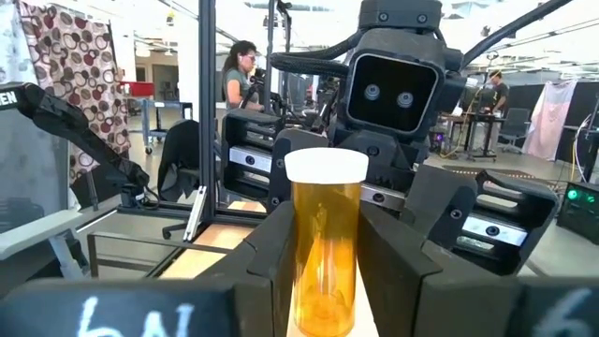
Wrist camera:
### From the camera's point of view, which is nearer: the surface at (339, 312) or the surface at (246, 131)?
the surface at (339, 312)

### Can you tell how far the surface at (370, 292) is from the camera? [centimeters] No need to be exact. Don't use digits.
nine centimetres

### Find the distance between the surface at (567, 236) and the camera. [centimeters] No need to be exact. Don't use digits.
two hundred ninety-seven centimetres

